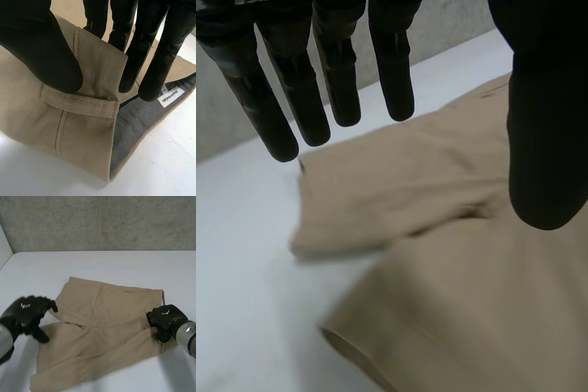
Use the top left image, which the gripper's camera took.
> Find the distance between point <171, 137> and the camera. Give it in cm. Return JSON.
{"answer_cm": 20.4}
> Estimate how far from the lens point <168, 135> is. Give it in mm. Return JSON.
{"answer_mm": 204}
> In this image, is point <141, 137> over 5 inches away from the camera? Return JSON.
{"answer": true}
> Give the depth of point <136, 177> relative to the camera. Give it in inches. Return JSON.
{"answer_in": 6.2}
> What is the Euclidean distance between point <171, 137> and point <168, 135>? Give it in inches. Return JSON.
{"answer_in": 0.2}
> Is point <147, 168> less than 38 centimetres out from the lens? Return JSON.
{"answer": true}
